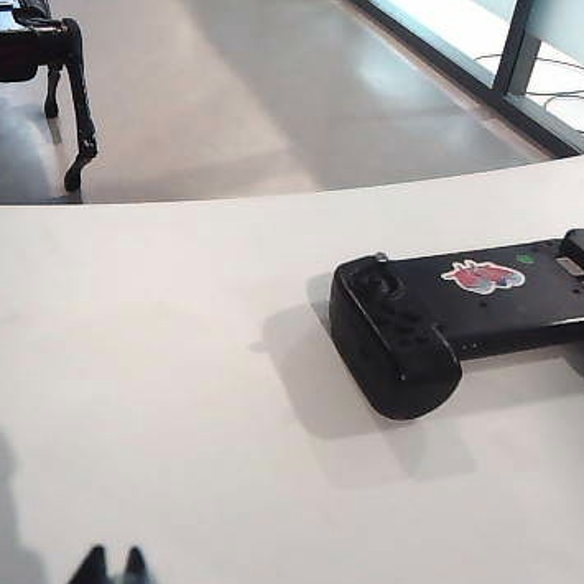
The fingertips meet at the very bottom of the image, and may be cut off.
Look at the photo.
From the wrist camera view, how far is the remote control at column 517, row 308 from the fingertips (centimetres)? I'd put it at 41.3 centimetres.
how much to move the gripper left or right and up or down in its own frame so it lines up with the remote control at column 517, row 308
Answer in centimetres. It's 20.6 centimetres right and 15.6 centimetres down in the gripper's frame.
